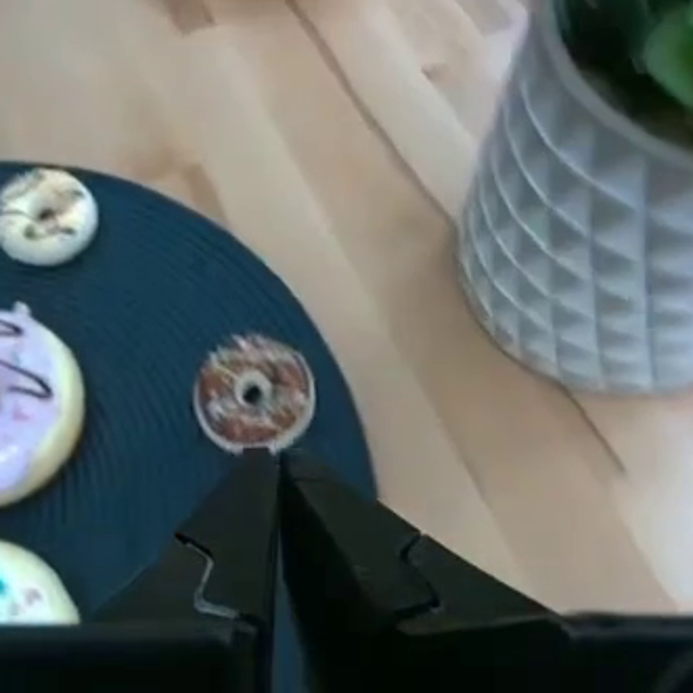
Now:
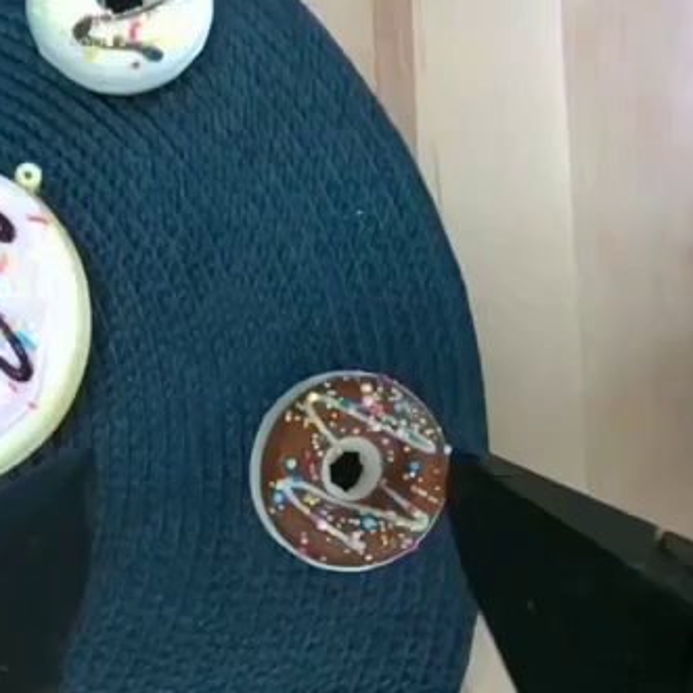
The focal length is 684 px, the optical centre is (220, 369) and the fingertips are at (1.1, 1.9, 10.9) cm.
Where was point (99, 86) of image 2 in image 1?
[46, 259]
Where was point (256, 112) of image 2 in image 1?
[141, 247]
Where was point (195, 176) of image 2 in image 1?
[117, 290]
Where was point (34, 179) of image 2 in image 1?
[24, 308]
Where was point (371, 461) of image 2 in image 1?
[262, 383]
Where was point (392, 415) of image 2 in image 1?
[264, 351]
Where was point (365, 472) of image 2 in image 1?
[262, 392]
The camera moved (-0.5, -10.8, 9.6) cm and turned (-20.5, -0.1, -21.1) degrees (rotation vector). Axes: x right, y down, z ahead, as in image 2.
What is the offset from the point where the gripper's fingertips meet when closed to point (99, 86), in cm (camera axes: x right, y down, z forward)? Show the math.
Match in image 1: (46, 259)
Lens distortion: small
Without the rotation = (46, 259) rotated by (20.5, 0.1, 21.1) degrees = (129, -82)
Disparity in y = -82 - 86 = -168 px
Pixels from centre = -82 - 369 = -451 px
Depth = (focal length * move down - pixels from centre * move ahead) / disparity = (684 * (-10.8) - (-451) * 9.6) / (-168) = (-7387.2 - (-4329.6)) / (-168) = -3057.6 / (-168) = 18.2 cm
Right of the camera = (x - centre x) * depth / focal length = (99 - 220) * 18.2 / 684 = -3.2 cm
Down from the camera = (y - centre y) * depth / focal length = (86 - 369) * 18.2 / 684 = -7.5 cm
From the fingertips = (right, down, depth) - fingertips = (-3.2, -7.5, 18.2) - (1.1, 1.9, 10.9) = (-4.3, -9.4, 7.3) cm
Between the fingers? no
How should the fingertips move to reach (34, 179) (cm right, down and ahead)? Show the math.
Match in image 1: (24, 308)
Lens distortion: small
Without the rotation = (24, 308) rotated by (20.5, 0.1, 21.1) degrees = (89, -32)
Disparity in y = -32 - 179 = -211 px
Pixels from centre = -32 - 369 = -401 px
Depth = (focal length * move down - pixels from centre * move ahead) / disparity = (684 * (-10.8) - (-401) * 9.6) / (-211) = (-7387.2 - (-3849.6)) / (-211) = -3537.6 / (-211) = 16.8 cm
Right of the camera = (x - centre x) * depth / focal length = (34 - 220) * 16.8 / 684 = -4.6 cm
Down from the camera = (y - centre y) * depth / focal length = (179 - 369) * 16.8 / 684 = -4.7 cm
From the fingertips = (right, down, depth) - fingertips = (-4.6, -4.7, 16.8) - (1.1, 1.9, 10.9) = (-5.7, -6.6, 5.9) cm
Between the fingers? no
